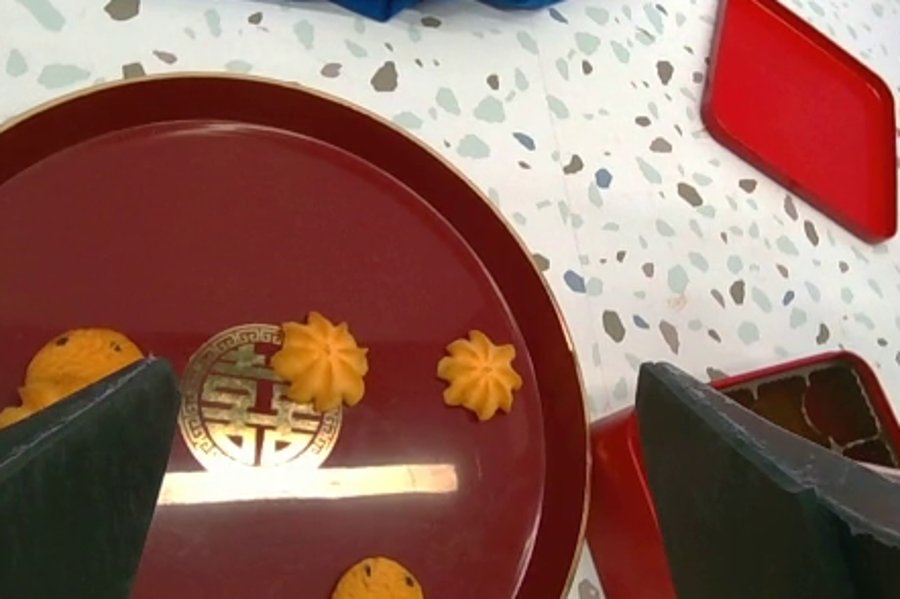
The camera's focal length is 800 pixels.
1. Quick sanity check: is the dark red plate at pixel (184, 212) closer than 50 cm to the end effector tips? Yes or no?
yes
